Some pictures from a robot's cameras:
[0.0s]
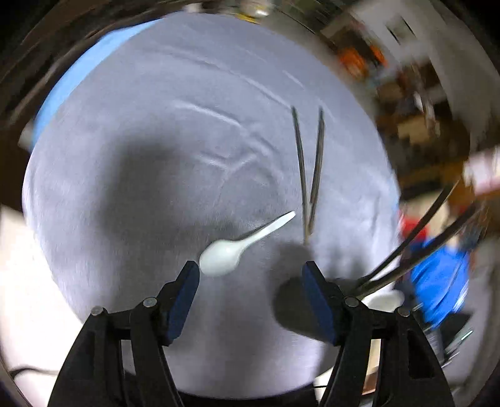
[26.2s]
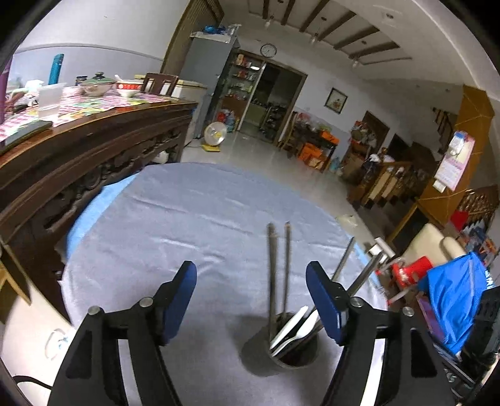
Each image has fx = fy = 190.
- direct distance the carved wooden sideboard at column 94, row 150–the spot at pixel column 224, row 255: 36 centimetres
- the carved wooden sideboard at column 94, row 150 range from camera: 28 centimetres
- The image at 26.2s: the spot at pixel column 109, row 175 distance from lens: 40 centimetres
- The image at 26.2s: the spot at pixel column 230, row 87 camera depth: 359 centimetres
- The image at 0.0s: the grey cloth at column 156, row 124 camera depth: 16 centimetres
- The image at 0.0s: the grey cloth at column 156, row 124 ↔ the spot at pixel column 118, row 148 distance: 5 centimetres
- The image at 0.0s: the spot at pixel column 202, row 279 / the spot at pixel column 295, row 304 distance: 12 centimetres
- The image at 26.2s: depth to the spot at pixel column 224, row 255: 38 centimetres
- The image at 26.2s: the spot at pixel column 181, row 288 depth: 9 centimetres
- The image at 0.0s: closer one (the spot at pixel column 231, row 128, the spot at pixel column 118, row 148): the spot at pixel column 118, row 148
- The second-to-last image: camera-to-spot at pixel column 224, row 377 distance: 15 centimetres
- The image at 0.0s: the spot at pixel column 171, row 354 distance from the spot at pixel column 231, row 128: 25 centimetres
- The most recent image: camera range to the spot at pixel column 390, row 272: 162 centimetres
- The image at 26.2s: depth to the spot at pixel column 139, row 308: 7 centimetres
